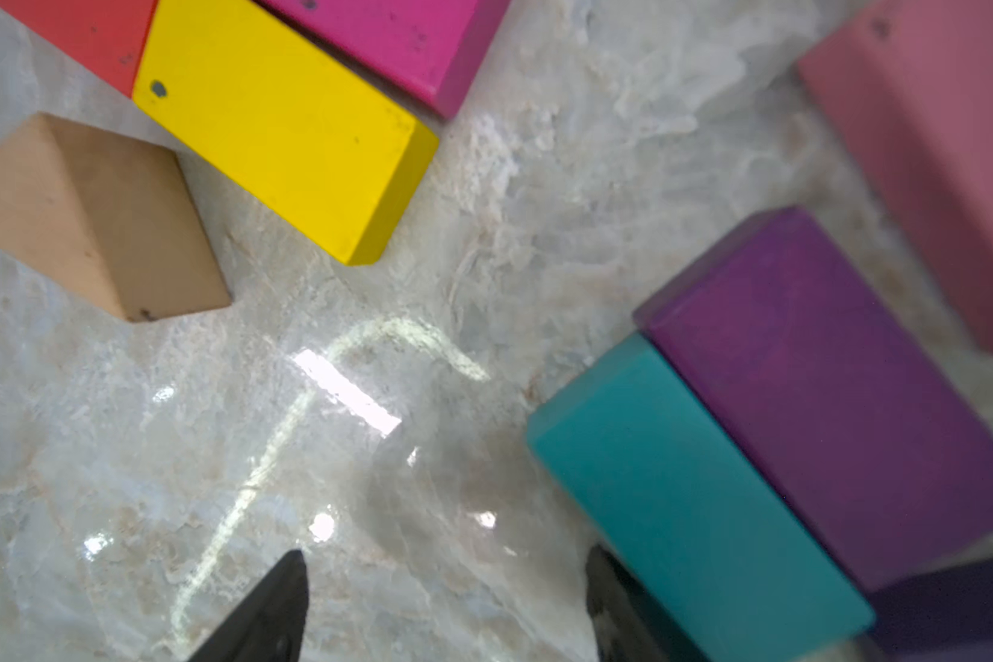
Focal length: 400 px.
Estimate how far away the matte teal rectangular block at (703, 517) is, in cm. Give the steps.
Physical span ≈ 2.9 cm
Edge pixels: (635, 575), (757, 472)
Apparent span = √((757 - 635)² + (575 - 472)²) = 160 px
Depth = focal length · physical span / apparent span = 400 · 2.9 / 160 = 7.2 cm
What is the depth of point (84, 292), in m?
0.082
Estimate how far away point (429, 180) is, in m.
0.091
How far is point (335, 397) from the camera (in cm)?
10.7
